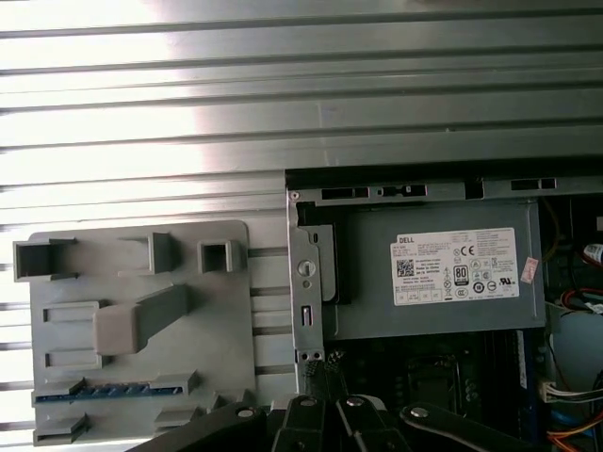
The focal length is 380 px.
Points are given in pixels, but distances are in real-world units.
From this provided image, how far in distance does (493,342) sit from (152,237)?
337 mm

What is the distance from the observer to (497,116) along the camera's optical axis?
0.388 metres

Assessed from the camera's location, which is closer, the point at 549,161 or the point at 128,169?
the point at 549,161

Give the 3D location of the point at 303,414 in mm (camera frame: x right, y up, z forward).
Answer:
(1, -49, 100)

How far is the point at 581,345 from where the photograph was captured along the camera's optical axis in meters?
0.374

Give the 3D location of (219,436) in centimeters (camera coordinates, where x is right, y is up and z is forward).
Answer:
(-2.0, -5.0, 9.0)

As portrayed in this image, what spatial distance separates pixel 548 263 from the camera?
14.17 inches

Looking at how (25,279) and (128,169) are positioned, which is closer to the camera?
(25,279)

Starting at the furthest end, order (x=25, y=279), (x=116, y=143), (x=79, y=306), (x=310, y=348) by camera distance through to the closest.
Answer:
(x=116, y=143) > (x=79, y=306) > (x=25, y=279) > (x=310, y=348)

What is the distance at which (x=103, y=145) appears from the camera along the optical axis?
38.0cm

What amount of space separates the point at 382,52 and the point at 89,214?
1.135 ft

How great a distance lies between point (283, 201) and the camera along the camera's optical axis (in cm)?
38.1

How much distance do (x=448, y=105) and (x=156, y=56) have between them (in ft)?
1.010

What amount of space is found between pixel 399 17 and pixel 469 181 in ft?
0.855

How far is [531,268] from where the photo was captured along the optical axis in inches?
8.90

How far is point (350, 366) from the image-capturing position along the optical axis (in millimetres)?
360

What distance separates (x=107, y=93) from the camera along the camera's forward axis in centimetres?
38.2

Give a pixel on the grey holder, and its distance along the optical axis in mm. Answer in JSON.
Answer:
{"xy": [142, 272], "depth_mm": 335}
